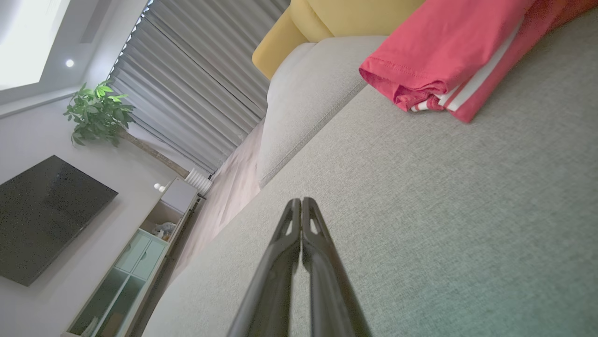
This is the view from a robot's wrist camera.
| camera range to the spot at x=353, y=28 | 2.9 feet |
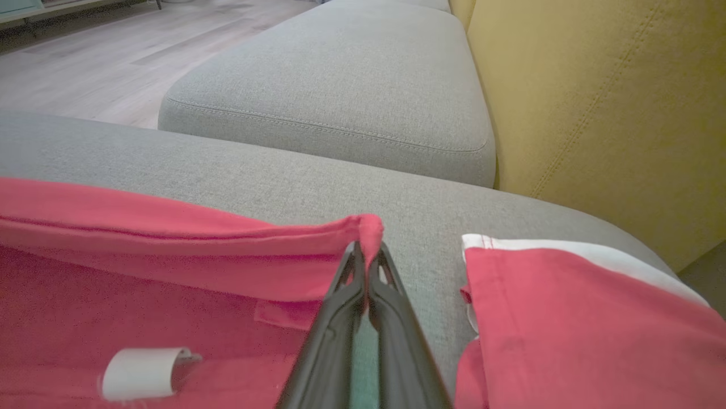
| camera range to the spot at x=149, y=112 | 3.4 feet |
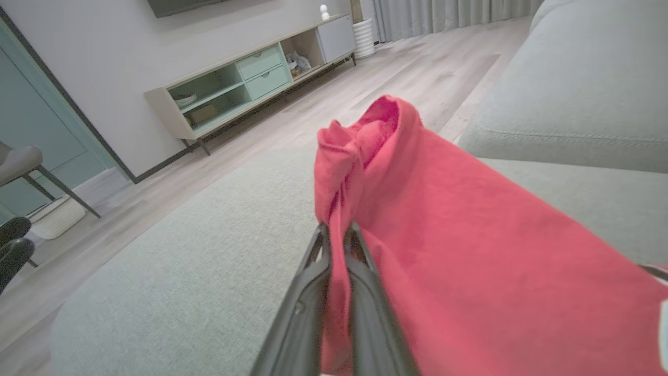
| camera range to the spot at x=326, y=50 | 8.0 feet |
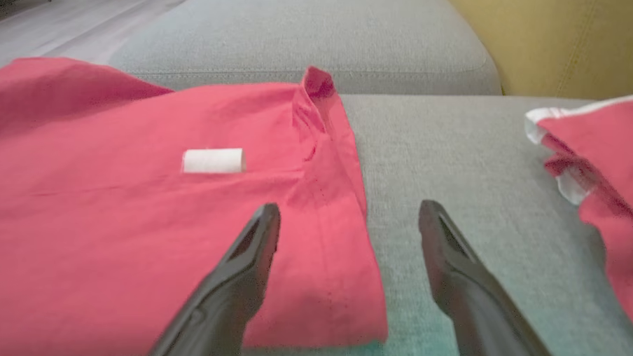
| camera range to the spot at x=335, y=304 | 0.4 feet |
